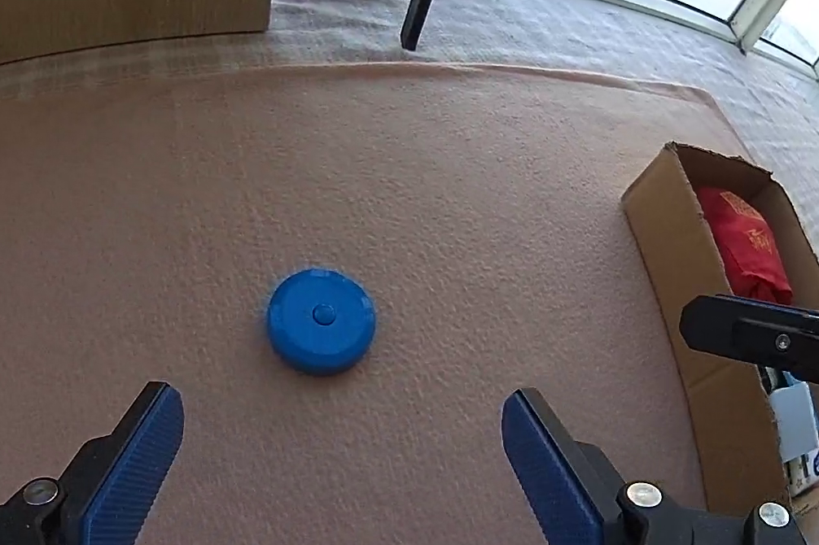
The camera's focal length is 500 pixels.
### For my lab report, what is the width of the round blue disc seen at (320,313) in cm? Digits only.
4.9

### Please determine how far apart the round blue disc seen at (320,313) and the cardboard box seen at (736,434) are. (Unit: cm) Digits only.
24.9

